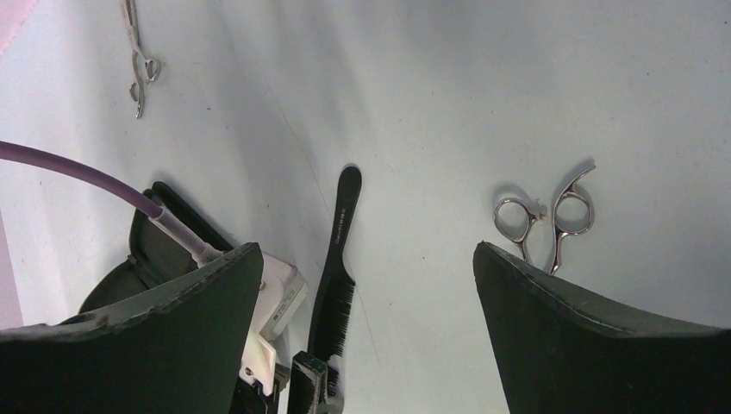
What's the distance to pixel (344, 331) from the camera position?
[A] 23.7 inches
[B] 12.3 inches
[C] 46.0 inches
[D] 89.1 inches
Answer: B
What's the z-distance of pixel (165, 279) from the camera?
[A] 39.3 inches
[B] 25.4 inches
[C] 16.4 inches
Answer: C
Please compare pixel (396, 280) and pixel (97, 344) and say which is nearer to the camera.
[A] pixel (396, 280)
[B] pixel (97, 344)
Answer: B
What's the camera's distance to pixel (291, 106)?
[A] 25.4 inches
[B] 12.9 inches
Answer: B
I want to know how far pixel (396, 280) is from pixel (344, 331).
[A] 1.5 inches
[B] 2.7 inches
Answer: B
